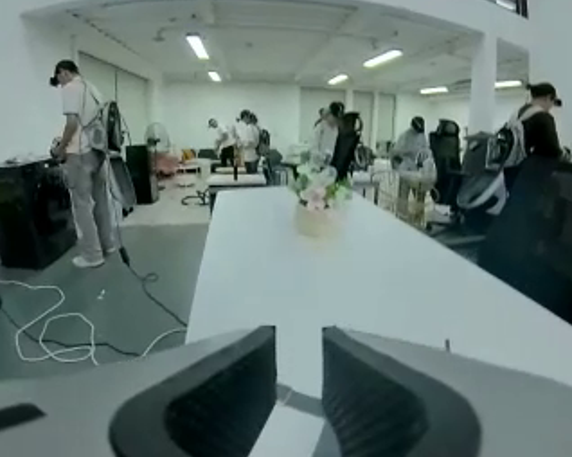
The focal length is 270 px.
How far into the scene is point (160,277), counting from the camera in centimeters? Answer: 205.9
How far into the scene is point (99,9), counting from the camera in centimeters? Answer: 234.3
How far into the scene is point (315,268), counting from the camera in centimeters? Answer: 57.4
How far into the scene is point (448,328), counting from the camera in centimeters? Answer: 38.0
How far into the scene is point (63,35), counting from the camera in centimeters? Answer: 244.6
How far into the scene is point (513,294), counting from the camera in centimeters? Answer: 43.0
